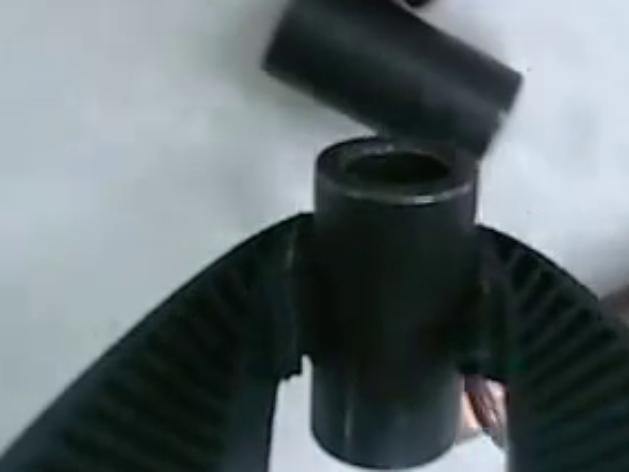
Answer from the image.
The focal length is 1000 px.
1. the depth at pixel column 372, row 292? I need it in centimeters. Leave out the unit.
11.7
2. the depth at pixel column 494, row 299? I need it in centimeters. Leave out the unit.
11.9
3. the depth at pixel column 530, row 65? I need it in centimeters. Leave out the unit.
15.5
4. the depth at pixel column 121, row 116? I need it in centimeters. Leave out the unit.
16.2
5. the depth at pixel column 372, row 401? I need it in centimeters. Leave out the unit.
12.3
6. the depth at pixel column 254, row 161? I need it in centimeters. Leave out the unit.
16.2
